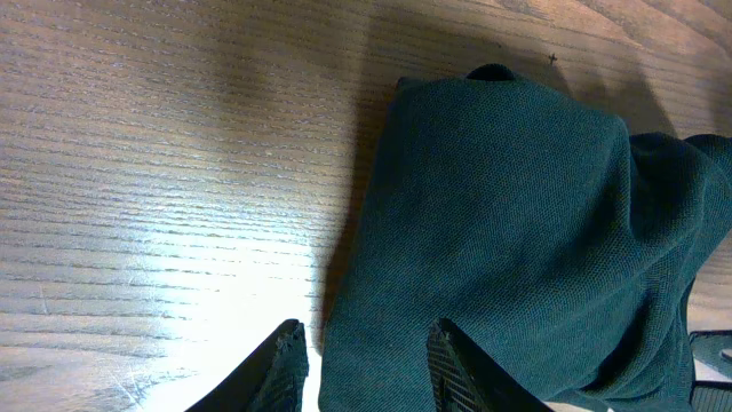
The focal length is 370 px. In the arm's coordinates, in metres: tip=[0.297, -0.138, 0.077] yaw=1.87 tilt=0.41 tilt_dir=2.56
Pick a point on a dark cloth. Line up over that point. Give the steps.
Dark cloth: at (544, 223)
Going straight down, the gripper lands at: (309, 241)
Offset right in the image ≈ 0.078 m
Offset up in the image ≈ 0.020 m
Image right, in the arm's axes = (cos(yaw), sin(yaw)) = (cos(1.87), sin(1.87)) = (-0.295, 0.956)
Image up, in the arm's axes = (-sin(yaw), cos(yaw)) = (-0.956, -0.295)
Move = offset right × image right + offset up × image up = 0.078 × (-0.295, 0.956) + 0.020 × (-0.956, -0.295) = (-0.042, 0.069) m
Goal = tip + move = (0.297, -0.138) + (-0.042, 0.069) = (0.255, -0.069) m
Distance to move = √((-0.042)² + 0.069²) = 0.081 m
Lined up before moving (within 0.02 m)? 0.081 ≥ 0.02, so no
